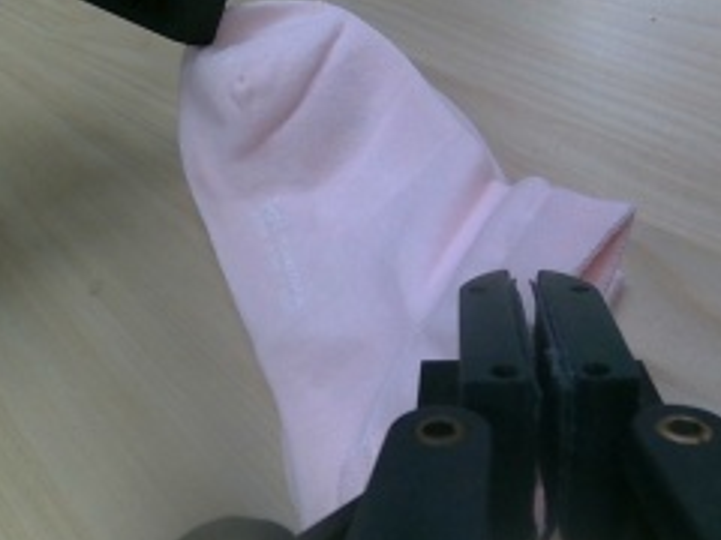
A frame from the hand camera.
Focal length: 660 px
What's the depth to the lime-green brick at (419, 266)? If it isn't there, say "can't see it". can't see it
Can you see the sock? True or false? True
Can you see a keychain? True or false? False
